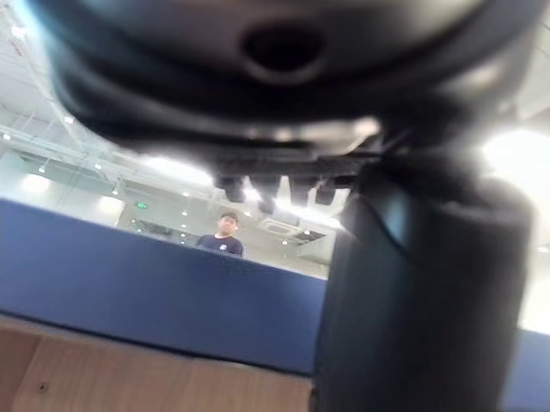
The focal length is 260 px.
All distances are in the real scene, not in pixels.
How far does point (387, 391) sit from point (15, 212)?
4.97 inches

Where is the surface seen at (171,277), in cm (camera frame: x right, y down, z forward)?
(-4.3, 2.0, 9.5)

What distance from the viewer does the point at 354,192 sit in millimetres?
64

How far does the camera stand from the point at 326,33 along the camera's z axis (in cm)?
4.2

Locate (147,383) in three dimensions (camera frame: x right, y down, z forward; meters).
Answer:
(-0.083, 0.094, 0.150)

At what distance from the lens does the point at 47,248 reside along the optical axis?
8.6 cm

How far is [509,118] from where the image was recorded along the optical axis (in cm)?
5.1

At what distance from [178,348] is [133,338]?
15 mm

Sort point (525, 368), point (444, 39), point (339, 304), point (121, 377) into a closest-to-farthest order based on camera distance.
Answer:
point (444, 39) → point (339, 304) → point (525, 368) → point (121, 377)

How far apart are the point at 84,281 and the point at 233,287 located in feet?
0.164

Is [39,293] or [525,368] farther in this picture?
[525,368]

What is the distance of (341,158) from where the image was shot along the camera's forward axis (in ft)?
0.199

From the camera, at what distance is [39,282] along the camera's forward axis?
0.270 ft

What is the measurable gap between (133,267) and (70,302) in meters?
0.021

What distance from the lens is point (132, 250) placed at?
0.310 feet

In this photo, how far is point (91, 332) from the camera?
0.272 ft

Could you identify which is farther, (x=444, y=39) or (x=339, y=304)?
(x=339, y=304)

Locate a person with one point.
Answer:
(225, 233)
